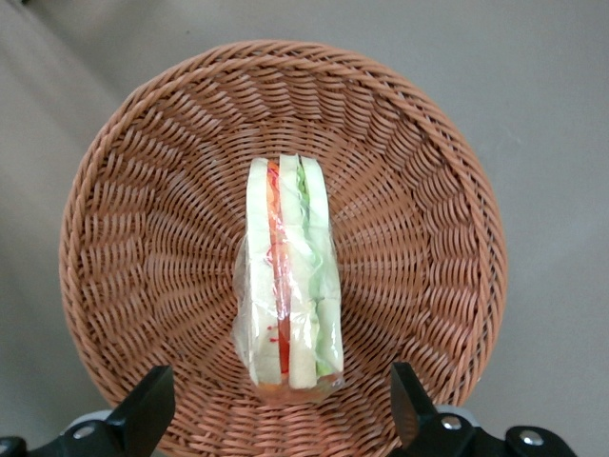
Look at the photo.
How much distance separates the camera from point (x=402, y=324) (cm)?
26.9 cm
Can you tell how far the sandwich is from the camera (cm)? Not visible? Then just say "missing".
18.5 cm
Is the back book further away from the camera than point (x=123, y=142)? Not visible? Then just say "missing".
missing
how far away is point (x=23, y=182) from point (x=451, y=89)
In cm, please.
35.1 cm
